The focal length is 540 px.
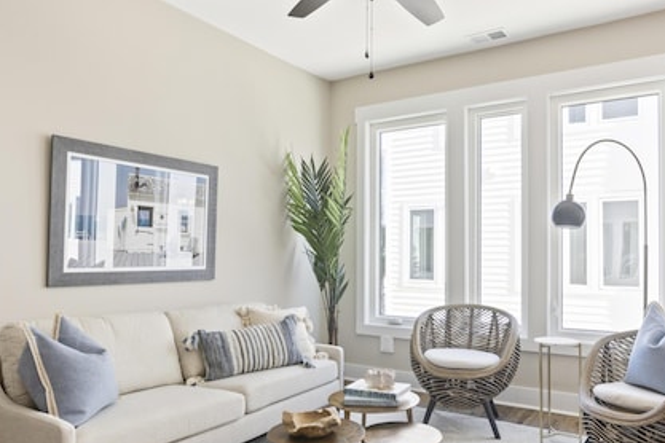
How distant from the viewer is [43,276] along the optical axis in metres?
3.10

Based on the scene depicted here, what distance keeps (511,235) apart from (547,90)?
1.15 metres

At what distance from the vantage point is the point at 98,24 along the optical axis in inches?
136

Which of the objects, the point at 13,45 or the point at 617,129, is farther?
the point at 617,129

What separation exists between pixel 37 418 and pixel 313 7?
7.52 ft

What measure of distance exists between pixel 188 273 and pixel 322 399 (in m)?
1.30

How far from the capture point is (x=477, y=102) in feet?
14.7

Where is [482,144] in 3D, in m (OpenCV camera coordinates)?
(1.27, -0.64, 4.52)

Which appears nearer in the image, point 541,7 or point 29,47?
point 29,47

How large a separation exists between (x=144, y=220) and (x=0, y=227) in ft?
2.75

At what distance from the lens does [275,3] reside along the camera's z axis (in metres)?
3.80

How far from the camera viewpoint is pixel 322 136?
17.5ft

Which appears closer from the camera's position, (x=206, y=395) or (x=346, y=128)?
(x=206, y=395)

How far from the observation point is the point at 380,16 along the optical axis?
3.94 meters

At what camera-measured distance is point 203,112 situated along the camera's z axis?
13.4 feet

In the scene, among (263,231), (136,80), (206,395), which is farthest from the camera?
(263,231)

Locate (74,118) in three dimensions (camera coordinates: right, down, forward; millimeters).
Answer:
(-1484, -585, 3297)

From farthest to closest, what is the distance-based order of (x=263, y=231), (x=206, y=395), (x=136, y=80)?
(x=263, y=231), (x=136, y=80), (x=206, y=395)

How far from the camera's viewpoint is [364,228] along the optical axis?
5.08m

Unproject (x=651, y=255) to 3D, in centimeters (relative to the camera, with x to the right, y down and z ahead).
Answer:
(226, 24, 366)

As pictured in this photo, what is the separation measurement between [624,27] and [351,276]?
9.77ft

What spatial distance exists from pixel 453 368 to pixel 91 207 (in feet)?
8.09

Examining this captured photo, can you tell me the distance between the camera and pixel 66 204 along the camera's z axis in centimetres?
319
